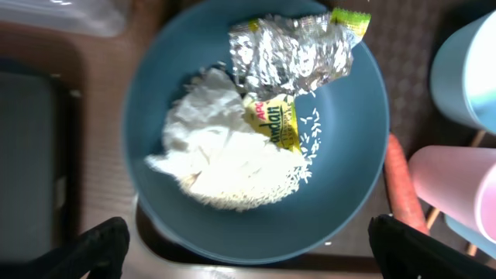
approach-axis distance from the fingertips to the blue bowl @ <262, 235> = 0.087 m
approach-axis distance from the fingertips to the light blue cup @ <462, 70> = 0.146 m
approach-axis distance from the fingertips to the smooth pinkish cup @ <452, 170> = 0.110 m
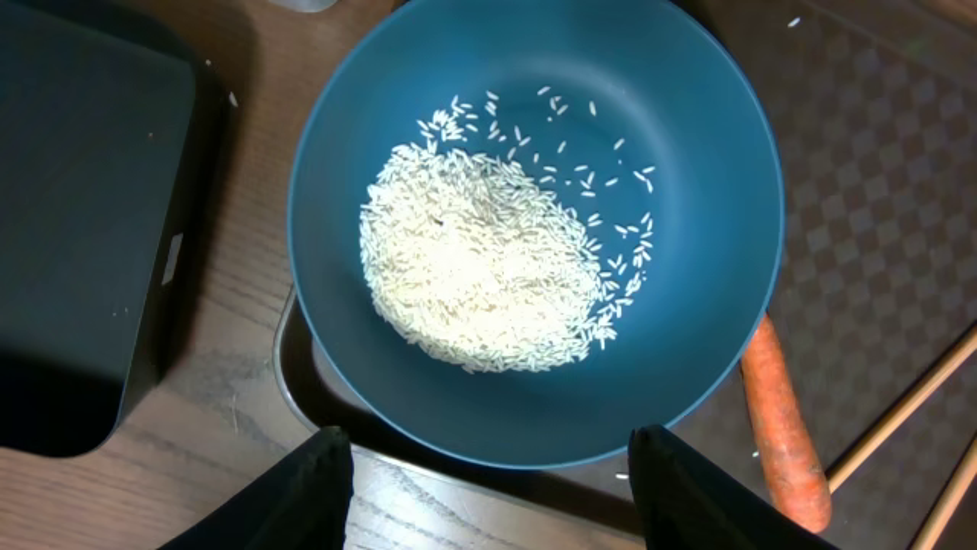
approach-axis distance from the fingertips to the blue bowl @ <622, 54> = 0.166 m
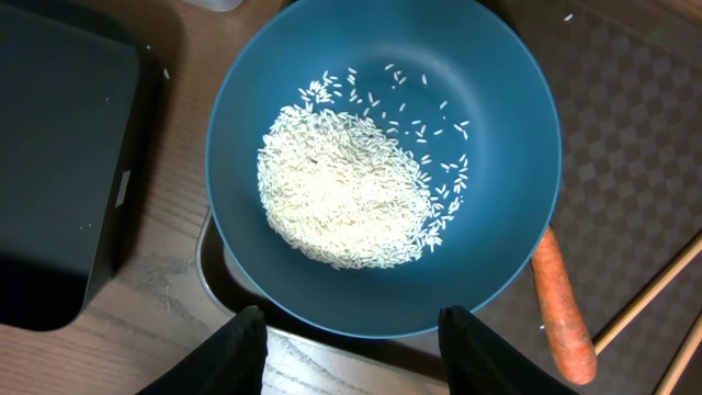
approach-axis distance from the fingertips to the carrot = 0.114 m
